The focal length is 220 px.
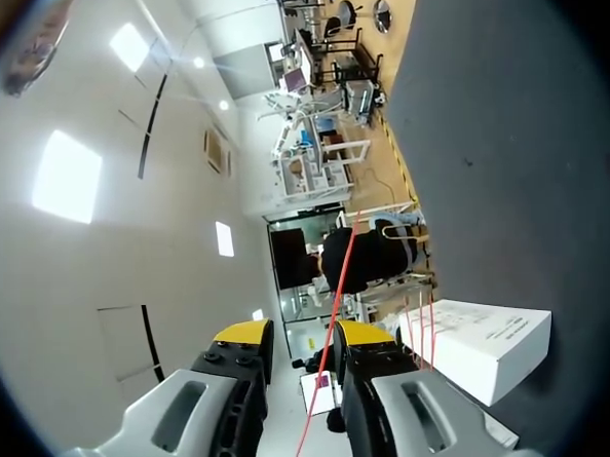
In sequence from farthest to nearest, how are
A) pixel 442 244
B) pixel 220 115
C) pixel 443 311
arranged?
1. pixel 220 115
2. pixel 442 244
3. pixel 443 311

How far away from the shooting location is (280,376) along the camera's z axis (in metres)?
4.441

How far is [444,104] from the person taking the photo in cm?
25.1

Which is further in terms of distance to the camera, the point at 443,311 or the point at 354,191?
the point at 354,191

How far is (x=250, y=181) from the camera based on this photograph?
4.918 metres

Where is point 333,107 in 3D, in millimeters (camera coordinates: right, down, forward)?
(344, -1470, 2323)

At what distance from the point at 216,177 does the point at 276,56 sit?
3336 millimetres

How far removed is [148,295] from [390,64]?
3152mm

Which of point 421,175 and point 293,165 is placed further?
point 293,165

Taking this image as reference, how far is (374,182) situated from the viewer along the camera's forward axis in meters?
3.029

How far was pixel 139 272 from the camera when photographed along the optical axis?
1.538 m

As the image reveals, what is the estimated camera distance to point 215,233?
11.013 ft

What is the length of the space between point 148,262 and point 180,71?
301.3 centimetres

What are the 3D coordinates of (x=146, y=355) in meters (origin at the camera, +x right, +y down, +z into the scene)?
(-1.406, 1.134, 1.280)

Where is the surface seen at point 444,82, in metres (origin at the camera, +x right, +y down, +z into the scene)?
(0.217, -0.226, 0.226)

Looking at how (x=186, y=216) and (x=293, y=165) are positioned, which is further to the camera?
(x=293, y=165)

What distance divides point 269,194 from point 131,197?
345.5cm

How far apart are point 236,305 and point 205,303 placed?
3.420 ft

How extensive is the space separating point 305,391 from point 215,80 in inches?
230.71

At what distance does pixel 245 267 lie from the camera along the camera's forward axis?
445.2 cm

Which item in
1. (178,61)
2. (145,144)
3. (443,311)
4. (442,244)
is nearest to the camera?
(443,311)

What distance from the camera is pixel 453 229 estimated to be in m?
0.318

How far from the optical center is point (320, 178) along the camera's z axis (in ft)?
15.181
